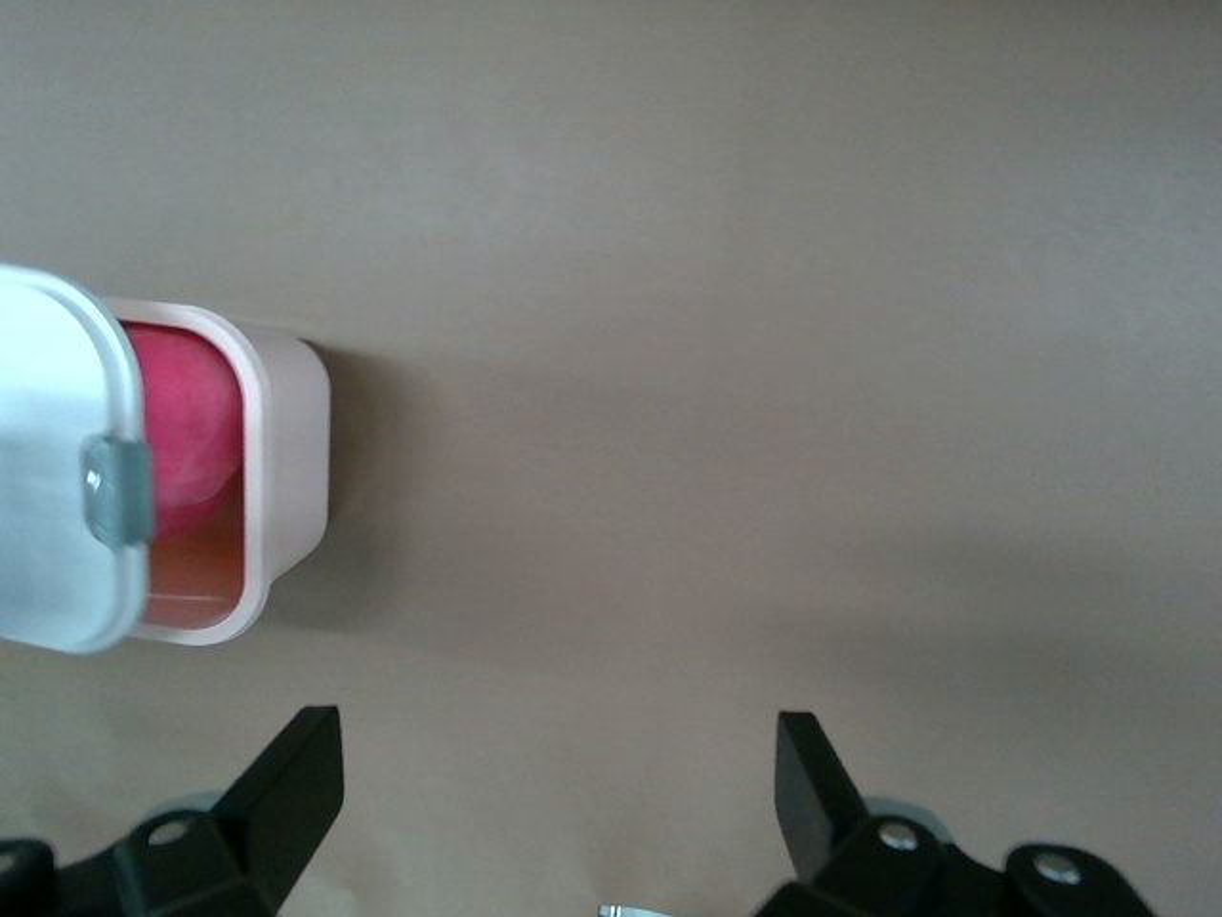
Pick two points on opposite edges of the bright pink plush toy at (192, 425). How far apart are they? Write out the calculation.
Real size ≈ 13.3 cm
Edge pixels: (178, 329), (206, 518)
Size in the image = √((206 - 178)² + (518 - 329)²) = 191 px
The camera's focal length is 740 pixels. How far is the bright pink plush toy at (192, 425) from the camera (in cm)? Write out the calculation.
Distance from the camera = focal length · real size / size in the image = 740 · 13.3 / 191 = 51.5 cm
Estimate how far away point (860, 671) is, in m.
0.605
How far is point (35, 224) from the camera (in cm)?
62.6
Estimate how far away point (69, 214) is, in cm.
62.0
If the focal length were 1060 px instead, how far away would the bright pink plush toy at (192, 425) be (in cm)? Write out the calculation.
Distance from the camera = focal length · real size / size in the image = 1060 · 13.3 / 191 = 73.8 cm
